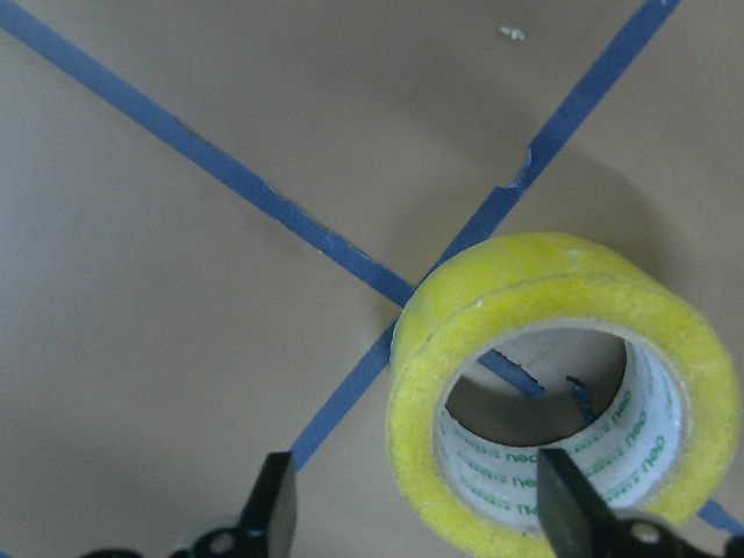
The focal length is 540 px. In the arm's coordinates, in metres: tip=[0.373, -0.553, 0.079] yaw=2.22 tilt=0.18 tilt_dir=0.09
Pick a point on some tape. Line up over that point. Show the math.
Tape: pixel (655, 453)
Going straight down, the gripper lands at: (416, 444)
Error right in the picture ≈ 0.081 m
Error up in the picture ≈ -0.010 m
Picture right, in the arm's axes = (cos(yaw), sin(yaw)) = (cos(2.22), sin(2.22)) = (-0.605, 0.797)
Picture up, in the arm's axes = (-sin(yaw), cos(yaw)) = (-0.797, -0.605)
Move = error right × picture right + error up × picture up = 0.081 × (-0.605, 0.797) + (-0.010) × (-0.797, -0.605) = (-0.041, 0.071) m
Goal = tip + move = (0.373, -0.553) + (-0.041, 0.071) = (0.332, -0.482) m
Length of the move = √((-0.041)² + 0.071²) = 0.082 m
Lined up before moving (within 0.02 m)? 0.082 ≥ 0.02, so no
